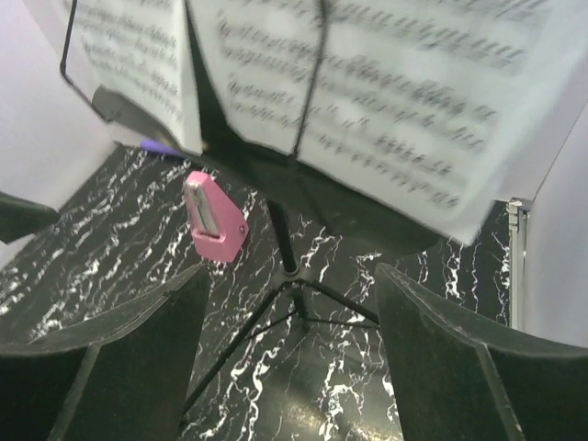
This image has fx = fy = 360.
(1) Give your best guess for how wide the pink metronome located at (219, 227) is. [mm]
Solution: 109 mm, roughly.
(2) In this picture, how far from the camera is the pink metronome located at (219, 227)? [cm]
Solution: It's 74.1 cm away.
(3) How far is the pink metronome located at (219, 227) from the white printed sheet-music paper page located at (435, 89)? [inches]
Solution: Estimated: 24.3 in.
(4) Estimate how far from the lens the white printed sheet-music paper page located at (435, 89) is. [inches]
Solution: Roughly 6.7 in.
